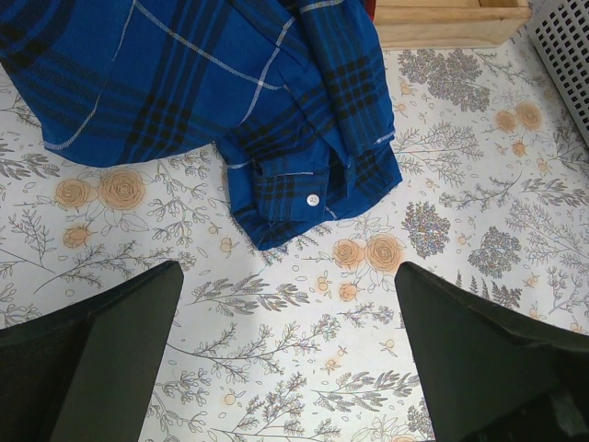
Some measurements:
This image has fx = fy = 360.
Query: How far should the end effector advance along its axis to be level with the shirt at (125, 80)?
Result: About 12.0 cm
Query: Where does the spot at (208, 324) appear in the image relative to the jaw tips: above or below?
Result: Below
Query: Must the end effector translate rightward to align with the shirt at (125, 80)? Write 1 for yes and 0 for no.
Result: 0
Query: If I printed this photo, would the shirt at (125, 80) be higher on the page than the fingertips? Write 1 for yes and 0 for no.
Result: 1
